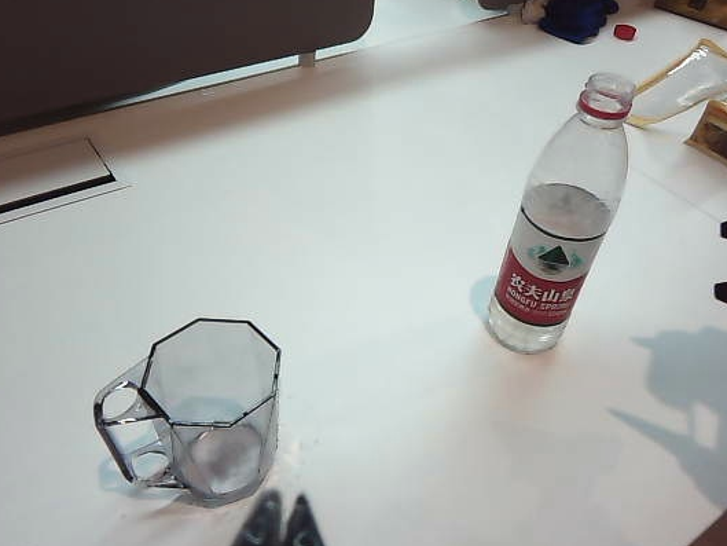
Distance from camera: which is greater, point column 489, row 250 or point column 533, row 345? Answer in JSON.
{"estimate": "point column 489, row 250"}
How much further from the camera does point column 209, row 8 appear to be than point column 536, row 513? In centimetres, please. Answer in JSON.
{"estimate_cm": 28.9}
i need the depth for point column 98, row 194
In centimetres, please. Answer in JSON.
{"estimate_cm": 62.6}
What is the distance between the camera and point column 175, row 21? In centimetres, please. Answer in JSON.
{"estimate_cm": 69.6}
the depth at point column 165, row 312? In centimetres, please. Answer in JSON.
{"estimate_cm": 52.2}
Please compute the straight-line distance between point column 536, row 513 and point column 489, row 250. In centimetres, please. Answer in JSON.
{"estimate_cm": 26.2}
